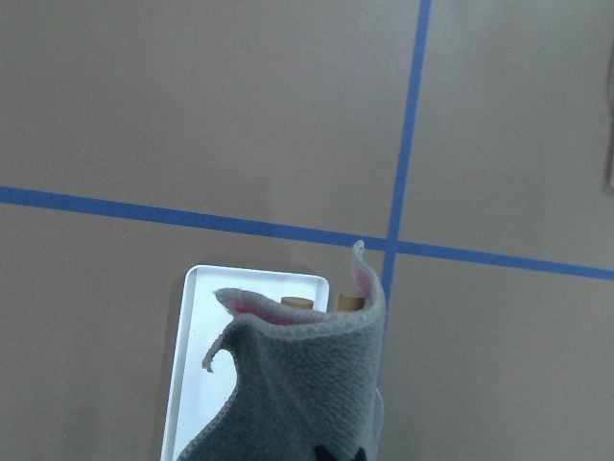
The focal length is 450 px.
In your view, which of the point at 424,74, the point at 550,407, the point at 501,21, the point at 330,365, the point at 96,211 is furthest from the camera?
the point at 550,407

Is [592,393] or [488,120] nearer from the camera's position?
[488,120]

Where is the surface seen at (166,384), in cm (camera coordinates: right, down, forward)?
(-9.7, 10.4, 30.8)

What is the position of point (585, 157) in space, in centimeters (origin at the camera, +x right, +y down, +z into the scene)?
(27.3, -7.5, 43.7)

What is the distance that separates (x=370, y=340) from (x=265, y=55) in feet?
0.787

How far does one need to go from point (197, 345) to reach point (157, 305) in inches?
1.53

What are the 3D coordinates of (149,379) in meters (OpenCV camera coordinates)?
(-0.108, 0.100, 0.304)

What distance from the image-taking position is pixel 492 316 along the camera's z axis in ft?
1.330

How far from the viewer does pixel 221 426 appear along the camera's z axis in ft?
0.682

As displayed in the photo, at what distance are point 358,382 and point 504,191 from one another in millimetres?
309

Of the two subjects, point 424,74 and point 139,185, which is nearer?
point 139,185

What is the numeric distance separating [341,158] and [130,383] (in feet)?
0.721

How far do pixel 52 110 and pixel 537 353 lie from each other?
45.0 cm

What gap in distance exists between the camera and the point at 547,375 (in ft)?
1.418

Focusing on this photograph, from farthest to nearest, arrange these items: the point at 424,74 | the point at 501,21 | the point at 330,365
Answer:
the point at 501,21
the point at 424,74
the point at 330,365

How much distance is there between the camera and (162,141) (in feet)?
0.985

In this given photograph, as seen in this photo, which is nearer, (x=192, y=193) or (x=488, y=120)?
(x=192, y=193)

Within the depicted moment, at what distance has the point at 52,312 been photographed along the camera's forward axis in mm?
282

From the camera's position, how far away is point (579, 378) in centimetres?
44.8

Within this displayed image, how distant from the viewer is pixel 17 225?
273 mm

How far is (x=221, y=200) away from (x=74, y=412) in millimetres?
168

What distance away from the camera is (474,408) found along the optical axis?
403mm

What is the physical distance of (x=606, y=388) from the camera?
1.521 ft
